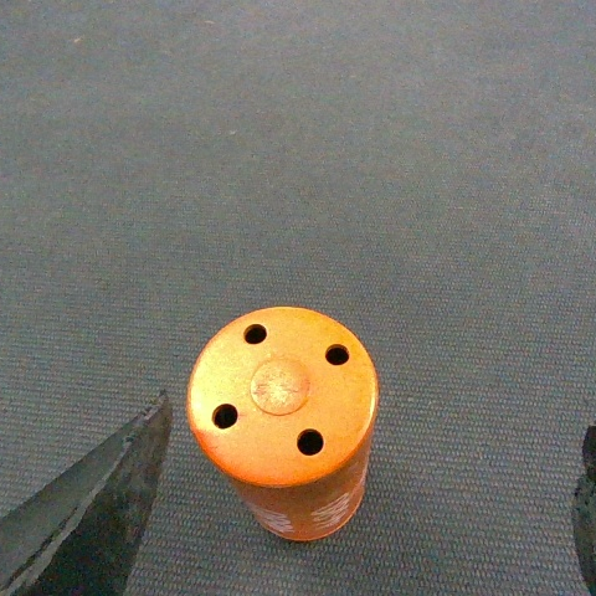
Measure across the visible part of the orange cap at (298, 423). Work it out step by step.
Actual size ≈ 4.1 cm
Endpoints: (187, 406), (369, 435)
Size in the image = √((369 − 187)² + (435 − 406)²) = 184 px
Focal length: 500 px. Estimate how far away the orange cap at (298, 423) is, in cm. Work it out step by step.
Distance = focal length × actual size / size in the image = 500 × 4.1 / 184 = 11.1 cm
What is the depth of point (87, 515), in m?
0.073
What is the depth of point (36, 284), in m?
0.241
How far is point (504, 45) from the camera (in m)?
0.360
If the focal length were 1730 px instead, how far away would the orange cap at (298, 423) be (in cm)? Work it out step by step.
Distance = focal length × actual size / size in the image = 1730 × 4.1 / 184 = 38.5 cm
